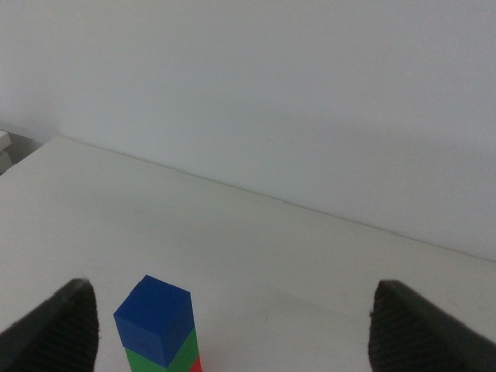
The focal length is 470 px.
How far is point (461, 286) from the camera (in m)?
0.596
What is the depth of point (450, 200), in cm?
60.2
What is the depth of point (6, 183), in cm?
78.3
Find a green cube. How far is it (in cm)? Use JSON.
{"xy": [181, 355], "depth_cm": 41.6}
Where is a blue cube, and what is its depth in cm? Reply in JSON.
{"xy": [151, 312], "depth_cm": 38.9}
